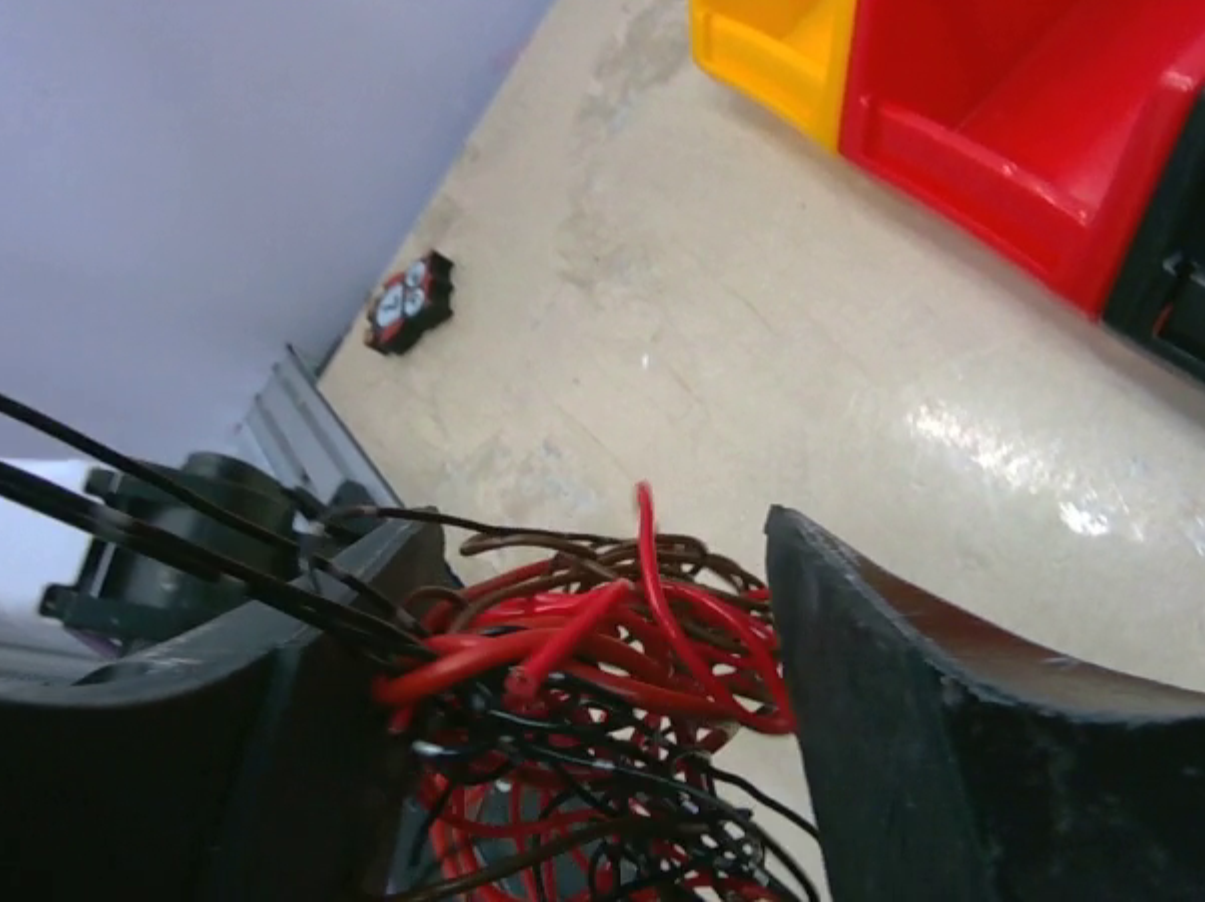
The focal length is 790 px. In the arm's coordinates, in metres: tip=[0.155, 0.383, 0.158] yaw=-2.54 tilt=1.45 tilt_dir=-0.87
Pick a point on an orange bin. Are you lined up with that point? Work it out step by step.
Orange bin: pixel (771, 3)
Where the gripper would land if it went straight down: (907, 672)
Error right in the image ~ 0.012 m, after correcting for the viewing angle (in raw pixels, the point is left of the landing spot)
Error up in the image ~ 0.298 m
Image right, in the arm's axes = (cos(yaw), sin(yaw)) = (cos(-2.54), sin(-2.54)) = (-0.824, -0.566)
Image up, in the arm's axes = (-sin(yaw), cos(yaw)) = (0.566, -0.824)
Move = error right * image right + error up * image up = 0.012 * (-0.824, -0.566) + 0.298 * (0.566, -0.824) = (0.159, -0.252) m
Goal = tip + move = (0.155, 0.383) + (0.159, -0.252) = (0.314, 0.131) m
Length of the move = sqrt(0.159**2 + (-0.252)**2) = 0.298 m
Lined up (within 0.02 m)? 0.298 >= 0.02, so no
